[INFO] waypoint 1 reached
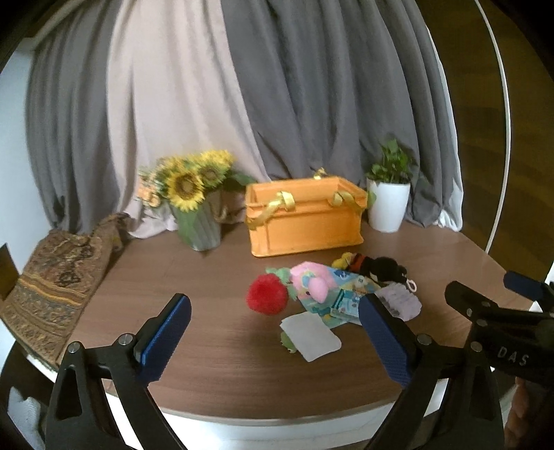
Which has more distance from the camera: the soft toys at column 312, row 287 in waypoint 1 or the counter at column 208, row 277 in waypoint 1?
counter

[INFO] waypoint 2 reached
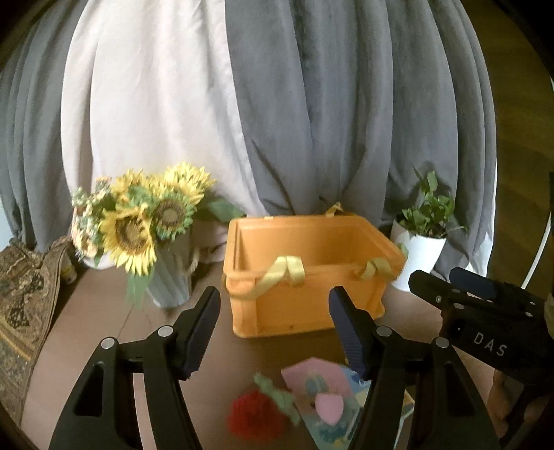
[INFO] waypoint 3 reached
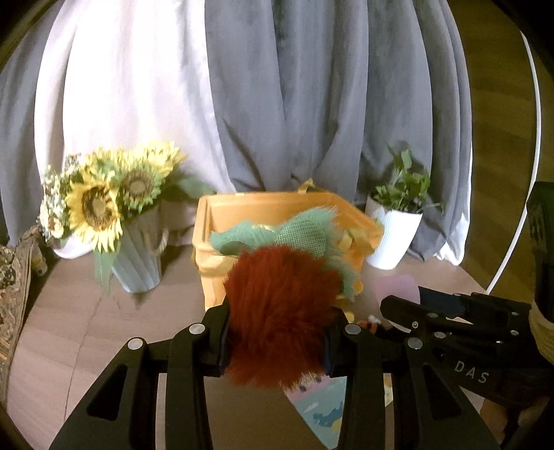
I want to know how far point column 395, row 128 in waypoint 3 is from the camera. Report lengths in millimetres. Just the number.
408

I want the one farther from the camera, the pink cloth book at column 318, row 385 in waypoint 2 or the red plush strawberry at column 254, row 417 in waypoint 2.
pink cloth book

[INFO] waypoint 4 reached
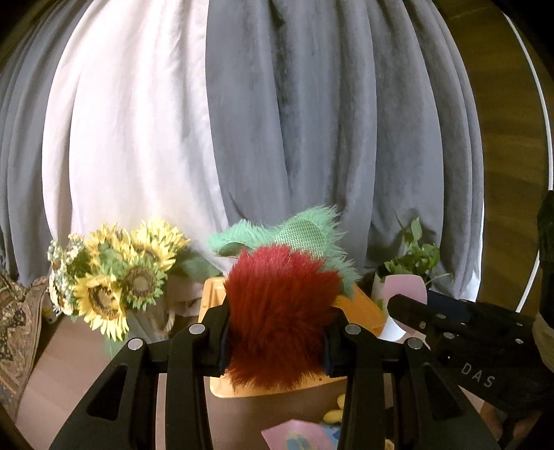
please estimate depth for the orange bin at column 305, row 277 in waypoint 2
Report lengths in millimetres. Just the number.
279

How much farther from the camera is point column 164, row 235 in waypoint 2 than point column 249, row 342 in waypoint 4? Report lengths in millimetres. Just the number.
173

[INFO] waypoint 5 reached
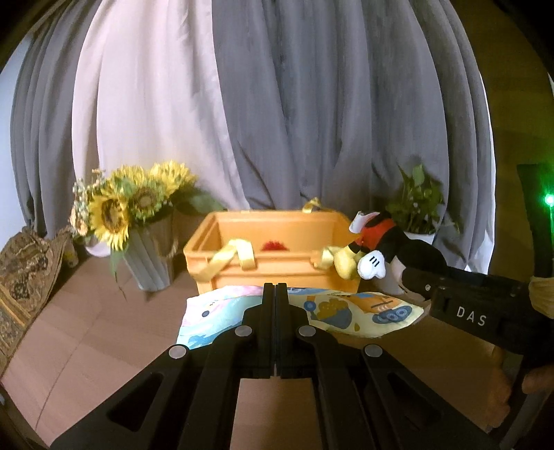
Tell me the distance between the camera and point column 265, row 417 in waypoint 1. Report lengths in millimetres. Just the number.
197

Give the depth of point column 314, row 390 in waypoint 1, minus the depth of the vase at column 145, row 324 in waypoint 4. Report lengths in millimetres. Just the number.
-55

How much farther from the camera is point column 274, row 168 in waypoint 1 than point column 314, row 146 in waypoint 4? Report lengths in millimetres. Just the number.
314

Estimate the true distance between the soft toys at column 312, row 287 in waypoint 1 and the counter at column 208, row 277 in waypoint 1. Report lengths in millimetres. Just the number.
243

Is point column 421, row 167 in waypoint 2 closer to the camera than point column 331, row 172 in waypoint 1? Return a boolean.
True

